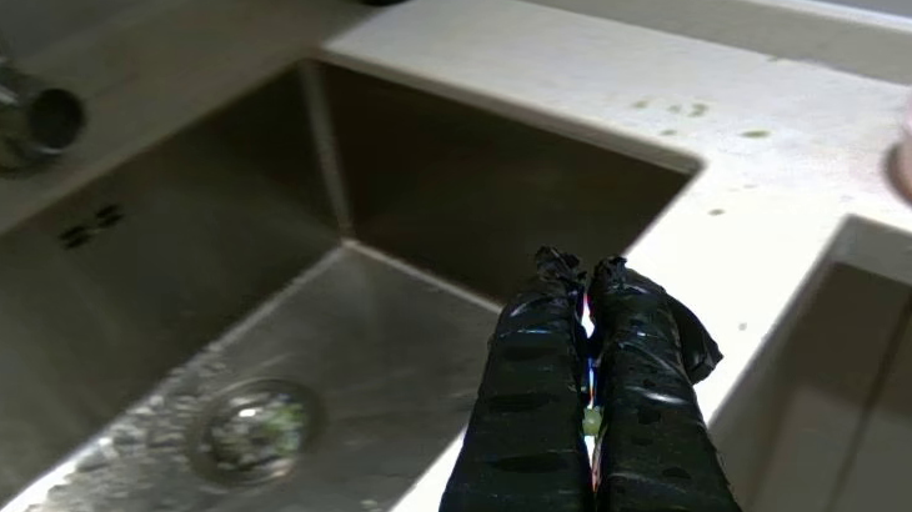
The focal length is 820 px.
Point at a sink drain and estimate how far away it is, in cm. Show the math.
Pixel: (261, 416)
Opposite edges: (194, 432), (315, 432)
Size in pixels = 315 - 194 = 121 px
Physical size ~ 10.6 cm
Depth = focal length * physical size / size in pixels = 820 * 10.6 / 121 = 71.8 cm
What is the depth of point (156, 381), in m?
0.737
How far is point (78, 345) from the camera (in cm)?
65.9
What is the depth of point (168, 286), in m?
0.711
